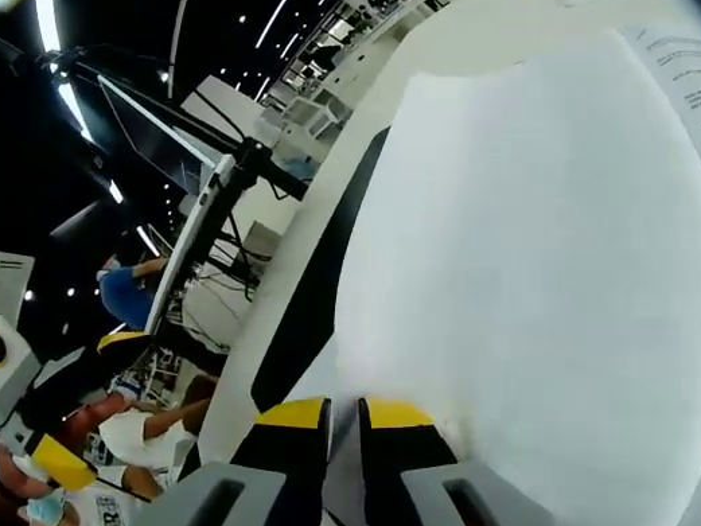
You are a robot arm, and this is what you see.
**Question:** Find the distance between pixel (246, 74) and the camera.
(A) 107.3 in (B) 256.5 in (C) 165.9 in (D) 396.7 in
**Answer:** C

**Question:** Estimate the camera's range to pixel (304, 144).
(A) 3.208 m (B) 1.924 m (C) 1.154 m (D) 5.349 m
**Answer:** A

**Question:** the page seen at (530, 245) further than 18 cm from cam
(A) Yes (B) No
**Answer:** B

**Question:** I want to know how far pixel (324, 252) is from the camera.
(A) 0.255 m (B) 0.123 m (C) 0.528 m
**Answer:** A

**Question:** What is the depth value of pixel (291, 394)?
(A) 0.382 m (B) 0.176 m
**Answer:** B

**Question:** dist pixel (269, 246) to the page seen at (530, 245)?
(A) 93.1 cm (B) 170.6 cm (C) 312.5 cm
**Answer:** B

